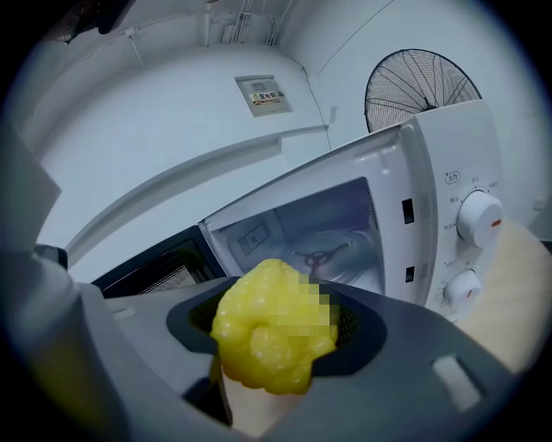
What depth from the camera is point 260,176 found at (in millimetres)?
1134

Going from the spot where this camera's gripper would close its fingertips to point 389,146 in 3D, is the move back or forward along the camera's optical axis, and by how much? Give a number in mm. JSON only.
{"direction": "back", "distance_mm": 26}

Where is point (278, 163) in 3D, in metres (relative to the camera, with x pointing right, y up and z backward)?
(0.014, 0.515, -1.190)

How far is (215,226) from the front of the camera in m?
0.24

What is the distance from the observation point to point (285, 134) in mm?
1093

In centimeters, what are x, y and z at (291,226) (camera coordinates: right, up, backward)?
(5.7, -3.4, -47.9)

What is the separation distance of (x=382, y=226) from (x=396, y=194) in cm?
3.4

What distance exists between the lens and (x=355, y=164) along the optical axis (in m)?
0.10

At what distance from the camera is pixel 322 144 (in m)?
1.23

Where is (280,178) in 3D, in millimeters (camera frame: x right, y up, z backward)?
(5, 44, -141)

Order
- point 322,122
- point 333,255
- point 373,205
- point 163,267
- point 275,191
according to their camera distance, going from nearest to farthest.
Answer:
point 373,205, point 275,191, point 163,267, point 333,255, point 322,122

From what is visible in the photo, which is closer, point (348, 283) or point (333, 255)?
point (348, 283)

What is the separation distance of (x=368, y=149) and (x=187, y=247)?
1.032ft

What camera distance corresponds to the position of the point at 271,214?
462 millimetres

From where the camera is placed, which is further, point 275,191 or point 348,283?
point 348,283

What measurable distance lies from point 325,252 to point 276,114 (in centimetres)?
126.6

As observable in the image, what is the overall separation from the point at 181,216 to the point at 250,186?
2.054ft

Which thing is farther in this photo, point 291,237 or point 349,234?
point 291,237

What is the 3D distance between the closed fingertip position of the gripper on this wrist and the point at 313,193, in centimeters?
9.4

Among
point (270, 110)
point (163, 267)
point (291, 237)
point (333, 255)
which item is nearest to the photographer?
point (163, 267)

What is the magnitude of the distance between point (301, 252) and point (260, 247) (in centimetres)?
12.9

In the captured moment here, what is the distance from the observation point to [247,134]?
36.83 inches

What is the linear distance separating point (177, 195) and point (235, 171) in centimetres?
52.1

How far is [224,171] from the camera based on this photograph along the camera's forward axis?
3.366 ft

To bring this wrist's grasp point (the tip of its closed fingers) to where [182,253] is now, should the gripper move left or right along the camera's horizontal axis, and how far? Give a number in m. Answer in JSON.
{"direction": "left", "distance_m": 0.178}

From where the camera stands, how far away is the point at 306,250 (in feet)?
1.21

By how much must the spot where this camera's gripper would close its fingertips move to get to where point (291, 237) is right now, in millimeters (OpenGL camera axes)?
(64, -23, -374)
